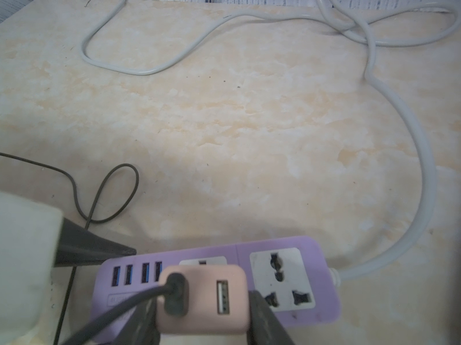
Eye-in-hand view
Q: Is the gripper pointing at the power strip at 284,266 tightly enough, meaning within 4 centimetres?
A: Nope
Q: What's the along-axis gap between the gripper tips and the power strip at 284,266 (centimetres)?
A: It's 2.2 centimetres.
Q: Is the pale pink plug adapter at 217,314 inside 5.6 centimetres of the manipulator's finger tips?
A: Yep
